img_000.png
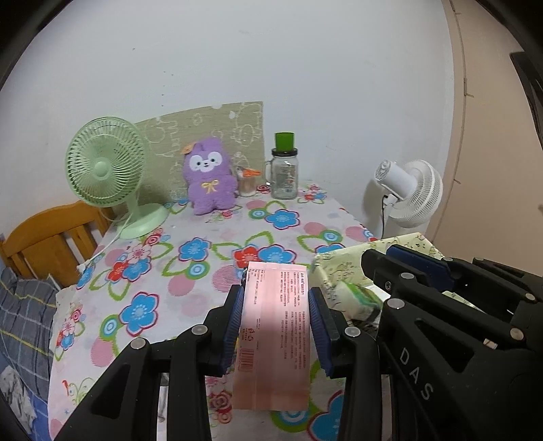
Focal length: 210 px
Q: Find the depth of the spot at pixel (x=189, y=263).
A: 395 millimetres
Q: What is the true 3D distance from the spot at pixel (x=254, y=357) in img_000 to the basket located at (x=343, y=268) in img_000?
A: 200 millimetres
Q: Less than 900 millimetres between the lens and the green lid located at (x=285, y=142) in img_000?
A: Yep
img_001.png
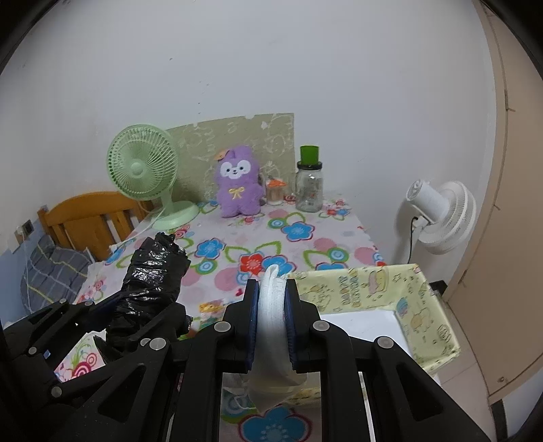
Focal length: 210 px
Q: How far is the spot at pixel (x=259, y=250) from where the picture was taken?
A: 470 millimetres
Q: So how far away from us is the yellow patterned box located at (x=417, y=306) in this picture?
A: 219 millimetres
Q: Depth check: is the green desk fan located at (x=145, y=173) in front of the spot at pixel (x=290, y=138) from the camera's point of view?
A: Yep
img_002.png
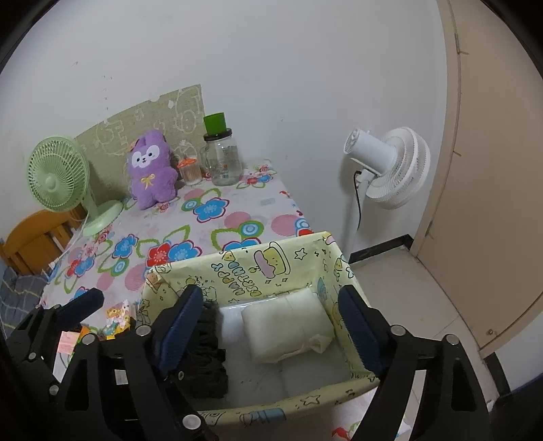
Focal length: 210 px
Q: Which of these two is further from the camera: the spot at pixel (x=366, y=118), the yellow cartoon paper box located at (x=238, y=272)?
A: The spot at pixel (x=366, y=118)
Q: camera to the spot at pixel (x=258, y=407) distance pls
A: 105 millimetres
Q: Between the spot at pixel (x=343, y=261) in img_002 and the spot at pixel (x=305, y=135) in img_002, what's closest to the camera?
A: The spot at pixel (x=343, y=261) in img_002
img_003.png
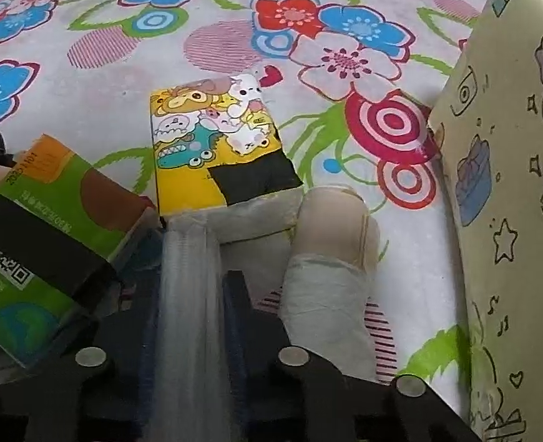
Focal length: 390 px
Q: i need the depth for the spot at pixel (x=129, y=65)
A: 212 millimetres
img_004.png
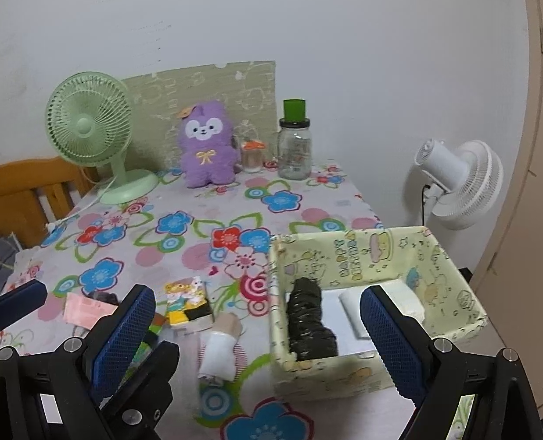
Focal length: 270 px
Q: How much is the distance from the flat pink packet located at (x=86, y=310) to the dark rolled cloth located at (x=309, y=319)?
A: 262 millimetres
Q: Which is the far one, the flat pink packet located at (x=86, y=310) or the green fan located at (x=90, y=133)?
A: The green fan
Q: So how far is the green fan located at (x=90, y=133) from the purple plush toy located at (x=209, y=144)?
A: 274 millimetres
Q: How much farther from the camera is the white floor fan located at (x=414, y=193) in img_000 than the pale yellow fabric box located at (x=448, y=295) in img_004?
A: 415 millimetres
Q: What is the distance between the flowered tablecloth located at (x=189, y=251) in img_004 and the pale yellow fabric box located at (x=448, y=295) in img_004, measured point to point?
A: 377 millimetres
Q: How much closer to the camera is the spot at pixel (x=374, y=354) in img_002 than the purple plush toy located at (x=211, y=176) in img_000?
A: 464 millimetres
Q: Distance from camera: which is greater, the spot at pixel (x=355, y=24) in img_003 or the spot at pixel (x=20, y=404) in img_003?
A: The spot at pixel (x=355, y=24) in img_003
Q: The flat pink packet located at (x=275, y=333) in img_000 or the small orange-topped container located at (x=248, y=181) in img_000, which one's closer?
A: The flat pink packet
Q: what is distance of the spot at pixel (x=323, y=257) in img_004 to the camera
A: 304 millimetres
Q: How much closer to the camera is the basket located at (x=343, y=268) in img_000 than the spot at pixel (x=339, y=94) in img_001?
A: 273 millimetres
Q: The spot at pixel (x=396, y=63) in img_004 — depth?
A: 629 millimetres
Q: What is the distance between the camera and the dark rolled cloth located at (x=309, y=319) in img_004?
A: 255 millimetres
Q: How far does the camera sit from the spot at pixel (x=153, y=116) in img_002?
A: 497 millimetres
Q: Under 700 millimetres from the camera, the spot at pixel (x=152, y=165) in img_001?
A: Yep
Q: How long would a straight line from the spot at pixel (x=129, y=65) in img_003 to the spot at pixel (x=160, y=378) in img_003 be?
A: 192 millimetres
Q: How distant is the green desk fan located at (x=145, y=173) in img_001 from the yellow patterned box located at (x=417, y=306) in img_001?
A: 622 millimetres
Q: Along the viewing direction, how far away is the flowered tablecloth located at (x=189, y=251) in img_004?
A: 429 millimetres
